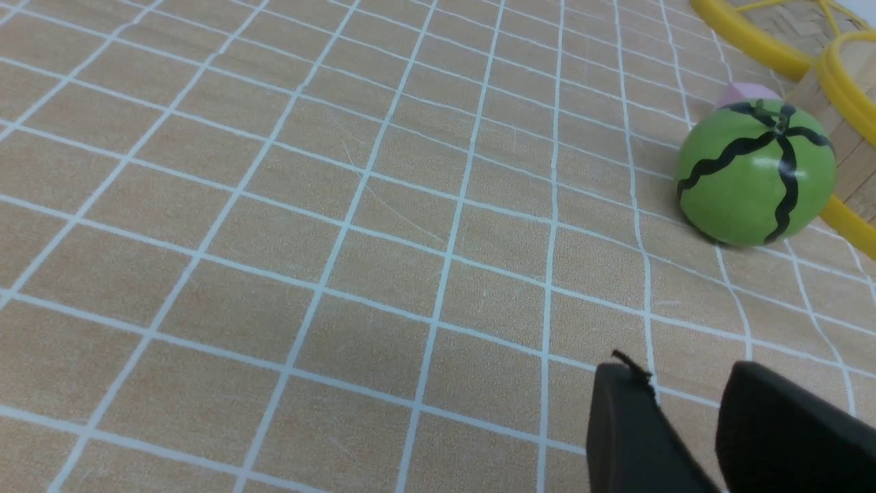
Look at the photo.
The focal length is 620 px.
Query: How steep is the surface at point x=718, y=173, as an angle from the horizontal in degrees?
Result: 86°
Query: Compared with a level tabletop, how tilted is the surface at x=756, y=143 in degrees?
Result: 46°
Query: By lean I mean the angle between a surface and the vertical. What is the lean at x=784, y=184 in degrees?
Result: 25°
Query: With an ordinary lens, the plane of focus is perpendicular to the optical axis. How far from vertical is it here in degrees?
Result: 44°
